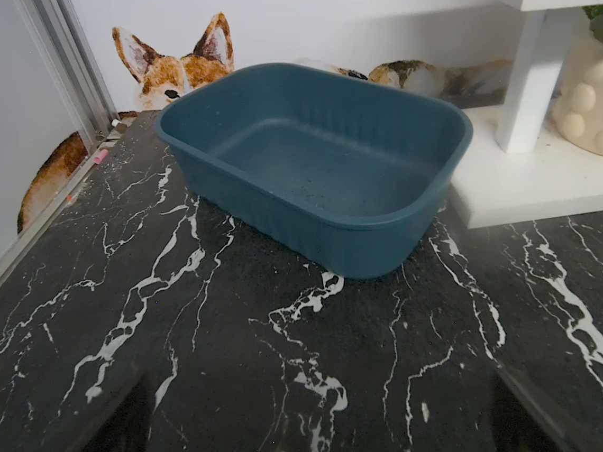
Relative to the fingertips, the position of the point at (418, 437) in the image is lower.
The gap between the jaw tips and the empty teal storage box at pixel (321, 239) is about 13.4 centimetres.
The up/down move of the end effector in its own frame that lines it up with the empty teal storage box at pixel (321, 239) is 4.4 centimetres down.
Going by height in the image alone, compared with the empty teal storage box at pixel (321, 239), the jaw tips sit lower.
